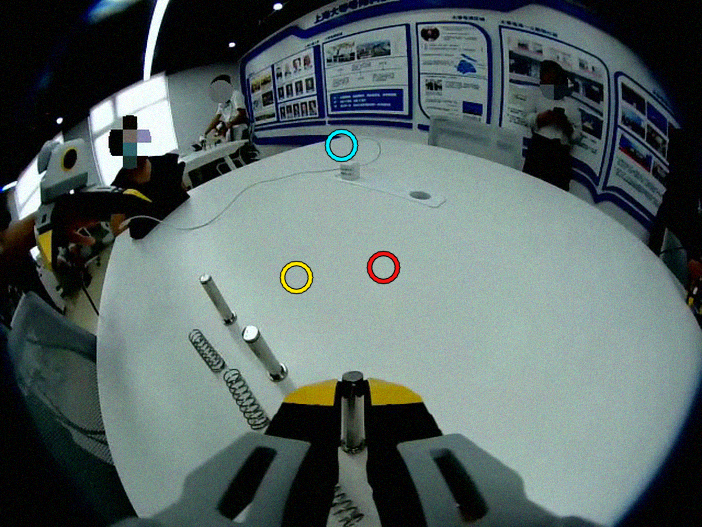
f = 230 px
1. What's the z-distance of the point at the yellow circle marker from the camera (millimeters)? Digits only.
252
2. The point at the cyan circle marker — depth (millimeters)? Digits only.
863
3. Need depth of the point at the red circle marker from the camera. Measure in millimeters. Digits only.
258
